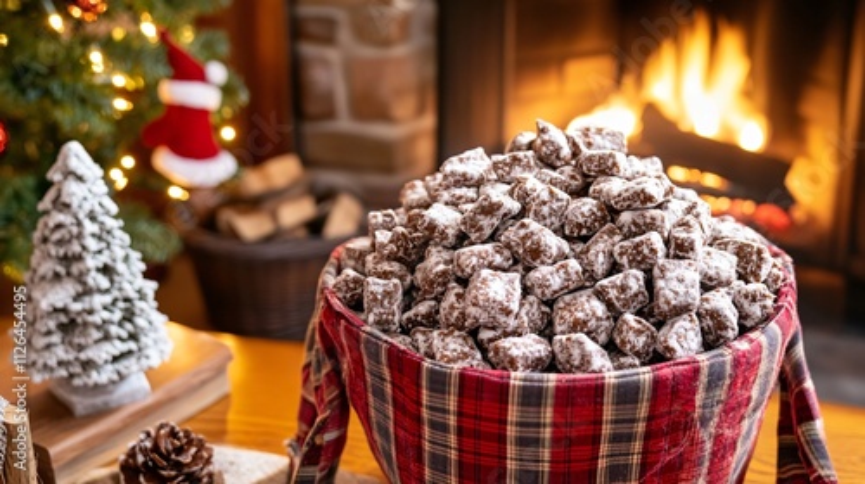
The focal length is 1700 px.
the surface at x=66, y=391 vs the puppy chow snack at x=557, y=260 nearer	The puppy chow snack at x=557, y=260
camera depth of the chocolate cereal piece at x=535, y=242	73.4 centimeters
the white frosted tree figurine at x=89, y=294 depth estimate	84.1 centimeters
depth reading for the surface at x=464, y=180	77.5 centimeters
Distance (the puppy chow snack at x=557, y=260, the surface at x=646, y=332)	5.1 centimeters
